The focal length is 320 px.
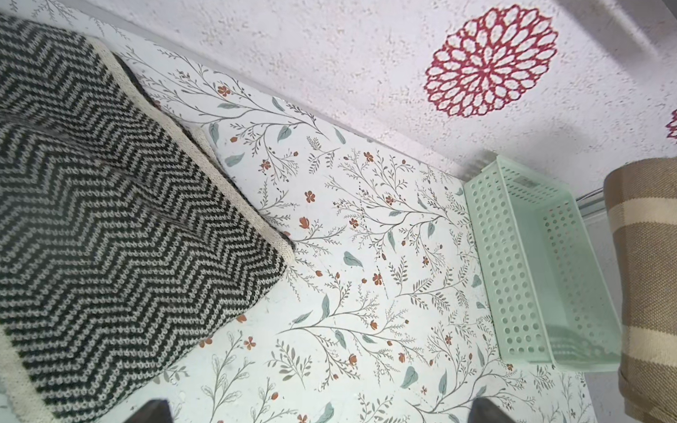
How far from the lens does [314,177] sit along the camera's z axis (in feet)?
1.44

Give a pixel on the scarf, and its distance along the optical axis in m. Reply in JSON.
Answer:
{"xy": [674, 289], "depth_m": 0.356}

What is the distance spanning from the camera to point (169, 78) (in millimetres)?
387

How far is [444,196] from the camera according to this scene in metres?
0.57

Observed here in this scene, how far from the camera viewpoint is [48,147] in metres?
0.26

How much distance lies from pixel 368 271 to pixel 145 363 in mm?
269

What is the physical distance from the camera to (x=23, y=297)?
21.8cm

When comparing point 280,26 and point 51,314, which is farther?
point 280,26

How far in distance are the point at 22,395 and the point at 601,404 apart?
2.836 feet

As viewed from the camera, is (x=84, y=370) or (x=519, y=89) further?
(x=519, y=89)

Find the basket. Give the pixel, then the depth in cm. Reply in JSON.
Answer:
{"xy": [507, 259], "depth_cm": 50.9}

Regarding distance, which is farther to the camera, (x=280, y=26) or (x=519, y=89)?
(x=519, y=89)

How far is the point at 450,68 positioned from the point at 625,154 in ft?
1.34

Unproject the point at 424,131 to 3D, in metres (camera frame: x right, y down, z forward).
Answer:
(0.146, -0.126, 0.562)

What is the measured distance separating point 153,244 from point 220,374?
131 mm

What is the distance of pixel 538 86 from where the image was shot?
1.599 ft

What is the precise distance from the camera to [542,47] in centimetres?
43.8

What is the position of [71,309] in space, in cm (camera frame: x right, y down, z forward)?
(-20.4, 7.1, 22.9)

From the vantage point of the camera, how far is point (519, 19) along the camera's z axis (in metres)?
0.41
